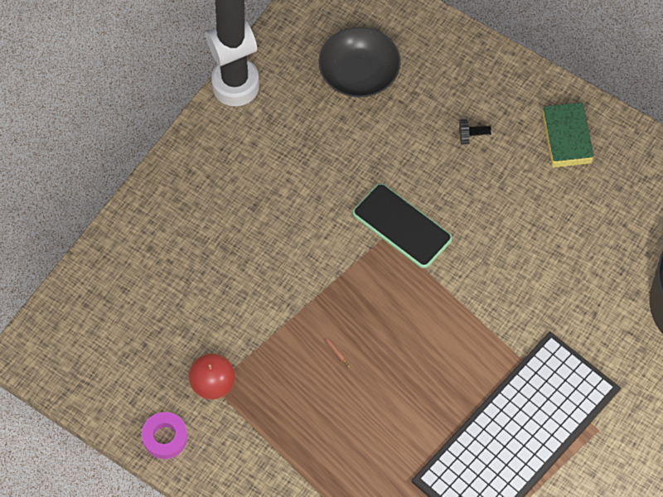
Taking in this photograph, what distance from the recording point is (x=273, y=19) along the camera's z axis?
287.9cm

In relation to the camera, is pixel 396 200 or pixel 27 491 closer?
pixel 396 200

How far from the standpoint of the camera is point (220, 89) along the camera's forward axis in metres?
2.785

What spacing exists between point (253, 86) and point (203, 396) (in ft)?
1.660

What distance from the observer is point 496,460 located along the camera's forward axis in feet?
8.343

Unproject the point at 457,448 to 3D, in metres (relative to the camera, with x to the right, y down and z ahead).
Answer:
(0.175, 0.278, 2.551)

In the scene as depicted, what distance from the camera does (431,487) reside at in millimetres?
2530

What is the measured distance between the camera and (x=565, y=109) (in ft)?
9.110

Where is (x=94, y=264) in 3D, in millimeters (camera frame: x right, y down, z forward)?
(-347, 24, 2698)

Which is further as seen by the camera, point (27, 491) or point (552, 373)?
point (27, 491)

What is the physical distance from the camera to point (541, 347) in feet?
8.592

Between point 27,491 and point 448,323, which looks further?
point 27,491

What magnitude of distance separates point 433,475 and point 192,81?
1.260m

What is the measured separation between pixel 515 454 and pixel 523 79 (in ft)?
2.013

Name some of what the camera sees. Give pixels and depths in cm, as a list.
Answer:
- keyboard [520, 427]: 256.7 cm

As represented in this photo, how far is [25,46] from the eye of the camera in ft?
11.747

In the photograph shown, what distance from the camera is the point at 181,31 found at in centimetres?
359.2

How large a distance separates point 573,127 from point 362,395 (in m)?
0.528
